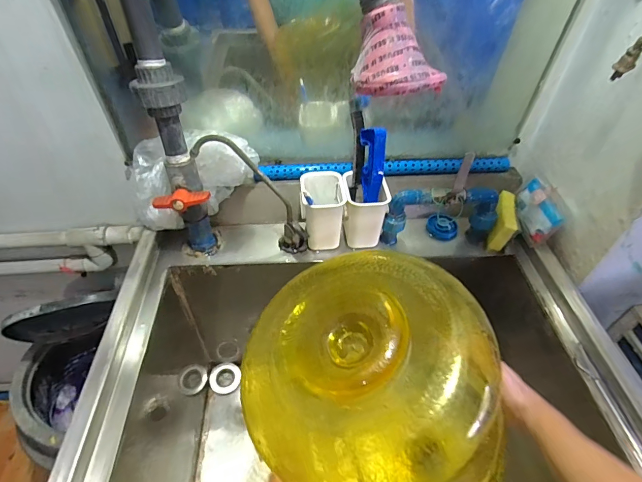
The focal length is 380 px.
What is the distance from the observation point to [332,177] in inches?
26.08

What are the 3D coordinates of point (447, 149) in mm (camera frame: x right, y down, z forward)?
(243, -176, 725)

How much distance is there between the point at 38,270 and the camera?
95.0 cm

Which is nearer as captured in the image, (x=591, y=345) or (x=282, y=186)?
(x=591, y=345)

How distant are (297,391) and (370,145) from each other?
403 mm

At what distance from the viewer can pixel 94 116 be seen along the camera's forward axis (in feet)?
2.163

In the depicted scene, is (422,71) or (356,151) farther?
(356,151)

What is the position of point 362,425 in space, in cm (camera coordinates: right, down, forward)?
(3.4, 15.2, 31.0)

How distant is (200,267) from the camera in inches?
26.11

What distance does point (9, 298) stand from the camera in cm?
104.1

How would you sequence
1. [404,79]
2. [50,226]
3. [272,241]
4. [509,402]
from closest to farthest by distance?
[404,79] < [509,402] < [272,241] < [50,226]

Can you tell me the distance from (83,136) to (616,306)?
3.393ft

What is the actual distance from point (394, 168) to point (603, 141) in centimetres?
32.0

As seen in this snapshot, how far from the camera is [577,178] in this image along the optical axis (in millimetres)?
615

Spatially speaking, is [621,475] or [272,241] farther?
[272,241]

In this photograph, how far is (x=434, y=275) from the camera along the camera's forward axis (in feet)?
1.256

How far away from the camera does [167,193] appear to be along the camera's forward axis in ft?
1.989

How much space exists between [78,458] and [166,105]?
0.445 metres

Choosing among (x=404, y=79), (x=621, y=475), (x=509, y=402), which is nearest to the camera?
(x=404, y=79)

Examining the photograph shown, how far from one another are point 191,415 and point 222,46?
106.9 cm

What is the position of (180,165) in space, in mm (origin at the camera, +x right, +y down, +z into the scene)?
(-214, -115, 576)

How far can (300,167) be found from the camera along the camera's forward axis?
2.304 ft

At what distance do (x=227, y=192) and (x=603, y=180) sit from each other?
600 millimetres
